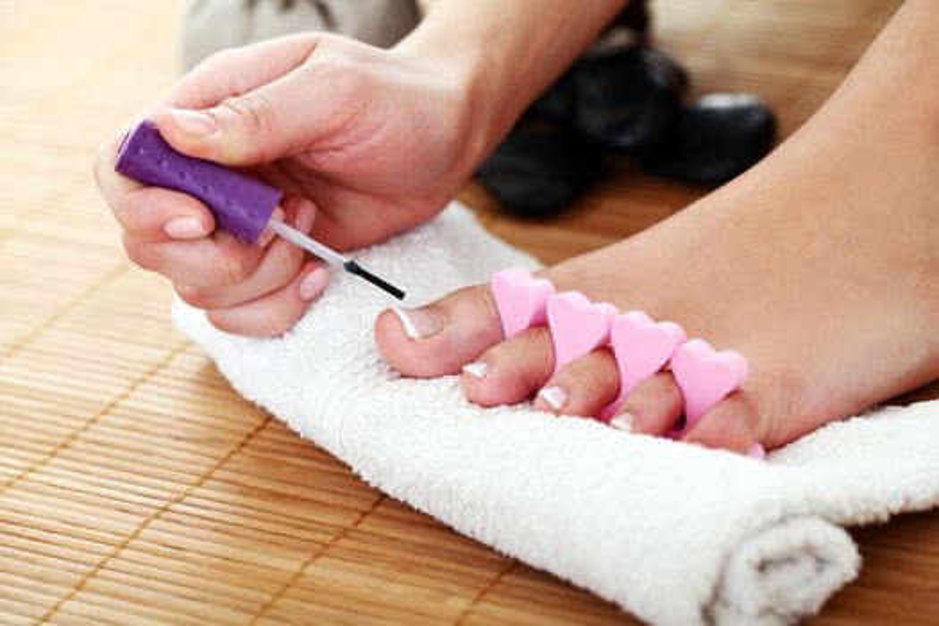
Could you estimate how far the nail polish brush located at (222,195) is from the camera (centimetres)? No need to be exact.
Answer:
Around 65 cm.
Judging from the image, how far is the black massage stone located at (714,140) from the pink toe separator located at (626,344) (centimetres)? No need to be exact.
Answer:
Around 21 cm.
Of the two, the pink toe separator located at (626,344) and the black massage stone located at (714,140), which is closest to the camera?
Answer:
The pink toe separator.
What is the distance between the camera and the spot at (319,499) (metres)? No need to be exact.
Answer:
Around 0.66 m.
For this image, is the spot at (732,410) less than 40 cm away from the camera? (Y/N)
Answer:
N.
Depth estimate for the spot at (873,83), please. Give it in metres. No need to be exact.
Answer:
Around 0.68 m.
